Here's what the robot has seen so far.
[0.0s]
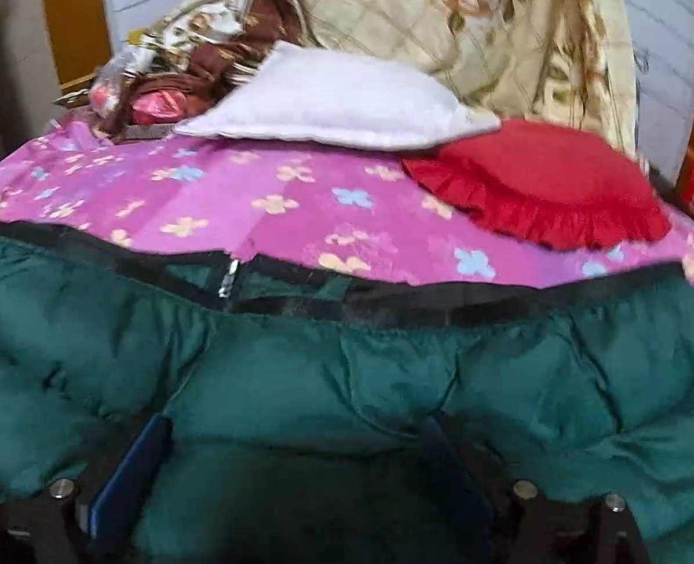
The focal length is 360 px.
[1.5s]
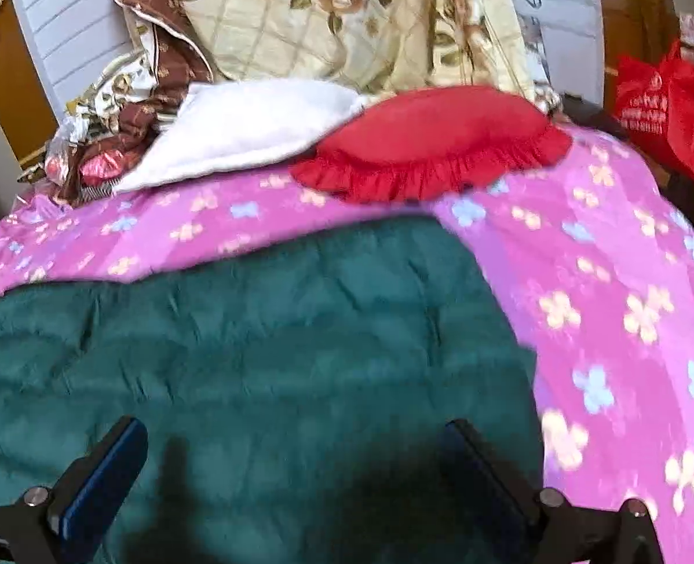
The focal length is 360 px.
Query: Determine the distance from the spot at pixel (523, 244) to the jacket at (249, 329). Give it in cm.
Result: About 27.6 cm
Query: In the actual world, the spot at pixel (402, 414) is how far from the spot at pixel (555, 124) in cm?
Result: About 73.0 cm
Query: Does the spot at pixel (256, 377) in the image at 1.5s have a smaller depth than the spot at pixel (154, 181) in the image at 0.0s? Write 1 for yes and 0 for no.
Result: 1
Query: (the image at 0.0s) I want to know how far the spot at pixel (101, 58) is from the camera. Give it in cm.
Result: About 76.5 cm
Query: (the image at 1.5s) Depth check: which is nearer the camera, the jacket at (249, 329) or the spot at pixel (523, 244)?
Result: The jacket at (249, 329)
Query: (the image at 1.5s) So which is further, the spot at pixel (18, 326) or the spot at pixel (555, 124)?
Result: The spot at pixel (555, 124)
